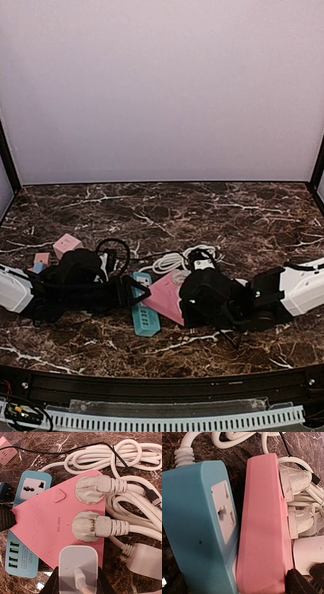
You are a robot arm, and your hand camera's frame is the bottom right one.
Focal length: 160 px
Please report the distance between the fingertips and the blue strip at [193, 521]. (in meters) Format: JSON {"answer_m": 0.048}
